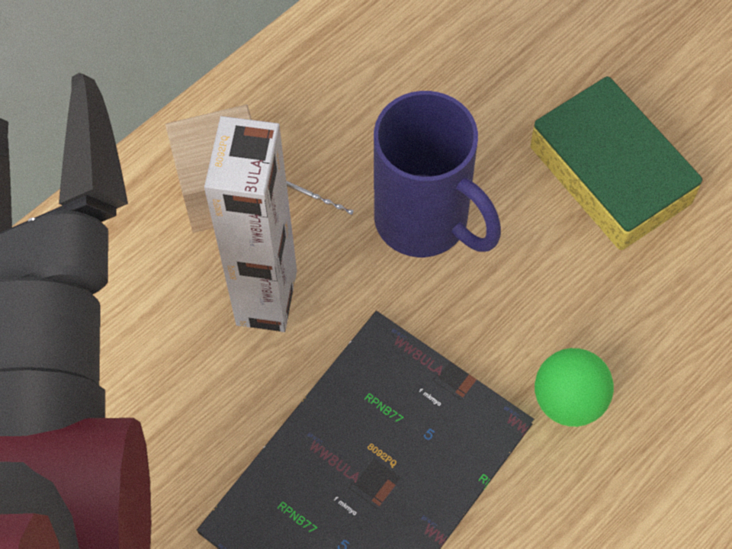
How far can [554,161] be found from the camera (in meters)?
1.03

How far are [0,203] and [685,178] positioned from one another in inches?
18.73

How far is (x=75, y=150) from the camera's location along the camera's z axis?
2.551 ft

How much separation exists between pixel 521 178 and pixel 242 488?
31.1 cm

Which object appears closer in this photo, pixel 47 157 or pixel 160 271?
pixel 160 271

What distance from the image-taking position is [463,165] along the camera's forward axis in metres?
0.92

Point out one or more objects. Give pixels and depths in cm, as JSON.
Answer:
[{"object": "ball", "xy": [573, 387], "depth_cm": 92.0}, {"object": "mug", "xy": [428, 150], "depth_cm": 100.8}]

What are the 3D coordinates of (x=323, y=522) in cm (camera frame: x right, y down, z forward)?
(-2.8, 16.3, 92.4)

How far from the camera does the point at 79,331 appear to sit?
0.75 meters

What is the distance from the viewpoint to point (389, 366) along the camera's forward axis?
0.97m

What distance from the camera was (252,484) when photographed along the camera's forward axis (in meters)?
0.94

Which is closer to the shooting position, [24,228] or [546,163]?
[24,228]

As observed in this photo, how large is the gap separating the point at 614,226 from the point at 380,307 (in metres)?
0.18

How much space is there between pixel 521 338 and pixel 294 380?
0.529ft

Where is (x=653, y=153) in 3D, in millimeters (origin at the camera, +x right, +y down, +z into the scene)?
(206, -87, 1011)

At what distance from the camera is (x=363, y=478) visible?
0.94 meters

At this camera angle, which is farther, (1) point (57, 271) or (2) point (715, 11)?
(2) point (715, 11)

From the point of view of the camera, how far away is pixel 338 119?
106.7 centimetres
